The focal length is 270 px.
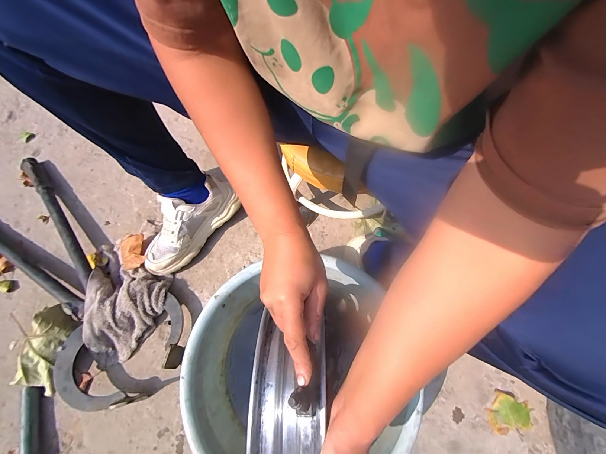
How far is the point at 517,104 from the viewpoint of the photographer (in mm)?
163

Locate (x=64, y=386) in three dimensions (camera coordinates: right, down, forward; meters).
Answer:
(-0.421, 0.282, 0.481)

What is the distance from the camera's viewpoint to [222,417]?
454 millimetres

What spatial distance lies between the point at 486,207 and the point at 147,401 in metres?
0.637

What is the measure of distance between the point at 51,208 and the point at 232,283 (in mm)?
514

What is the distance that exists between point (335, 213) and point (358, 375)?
0.381 metres

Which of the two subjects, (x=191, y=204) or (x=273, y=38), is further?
(x=191, y=204)

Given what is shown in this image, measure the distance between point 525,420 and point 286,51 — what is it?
27.78 inches

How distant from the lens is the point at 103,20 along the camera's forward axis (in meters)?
0.307

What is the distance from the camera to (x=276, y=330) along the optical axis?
343mm

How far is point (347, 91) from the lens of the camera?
23.4cm

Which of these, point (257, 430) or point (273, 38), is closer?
point (273, 38)

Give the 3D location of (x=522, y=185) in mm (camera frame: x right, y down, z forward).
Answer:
(133, -25, 165)

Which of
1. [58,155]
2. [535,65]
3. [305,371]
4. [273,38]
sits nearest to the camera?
[535,65]

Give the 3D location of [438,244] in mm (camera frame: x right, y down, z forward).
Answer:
(115, 15, 232)

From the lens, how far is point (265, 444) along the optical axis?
28.1cm

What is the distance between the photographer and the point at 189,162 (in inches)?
21.51

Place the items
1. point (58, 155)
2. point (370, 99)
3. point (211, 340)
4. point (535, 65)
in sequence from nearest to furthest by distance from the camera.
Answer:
point (535, 65) → point (370, 99) → point (211, 340) → point (58, 155)

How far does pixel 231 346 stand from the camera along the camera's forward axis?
528mm

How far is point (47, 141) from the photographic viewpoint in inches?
30.04

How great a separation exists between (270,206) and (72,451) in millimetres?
603

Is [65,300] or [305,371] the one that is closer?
[305,371]

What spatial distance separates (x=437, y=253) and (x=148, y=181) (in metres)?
0.515
